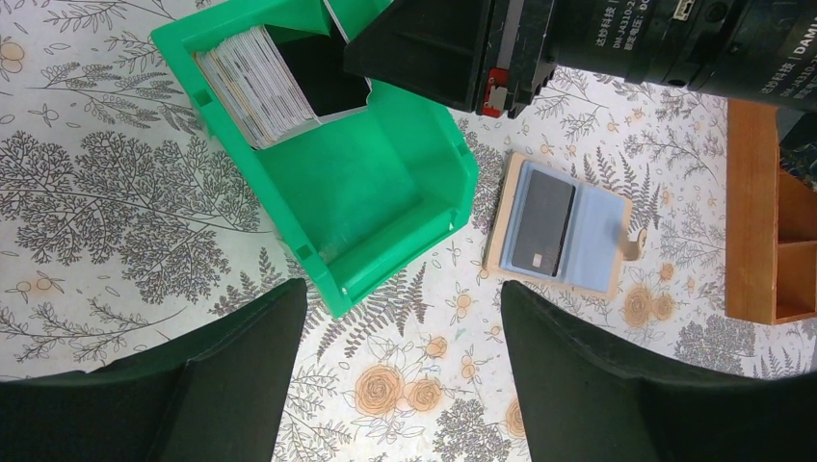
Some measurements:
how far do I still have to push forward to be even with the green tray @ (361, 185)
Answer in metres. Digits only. 0.143
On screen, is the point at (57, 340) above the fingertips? no
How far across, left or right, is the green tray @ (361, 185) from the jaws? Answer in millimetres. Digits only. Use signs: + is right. -34
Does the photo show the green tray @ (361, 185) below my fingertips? no
